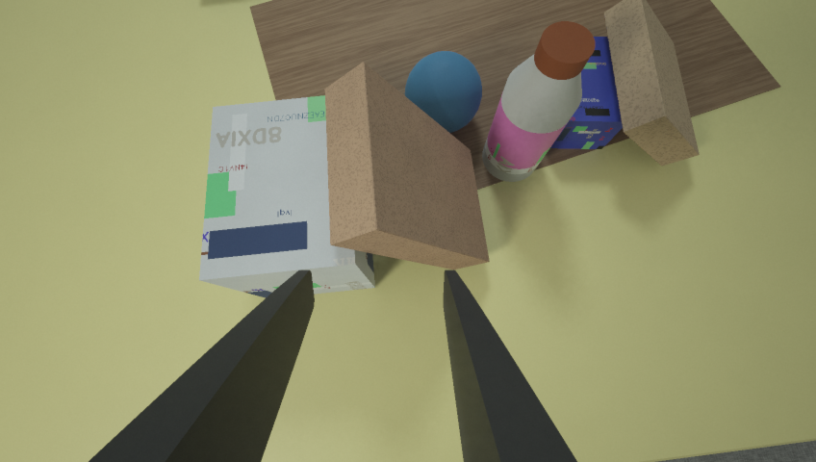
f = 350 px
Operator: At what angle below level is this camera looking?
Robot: Around 73 deg.
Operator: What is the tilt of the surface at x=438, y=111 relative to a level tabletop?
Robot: Around 63 deg.
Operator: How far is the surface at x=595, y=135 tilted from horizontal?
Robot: Around 90 deg.
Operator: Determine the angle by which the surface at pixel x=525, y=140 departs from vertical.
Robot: Around 0 deg.
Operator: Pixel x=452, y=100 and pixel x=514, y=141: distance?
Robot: Around 0.06 m.
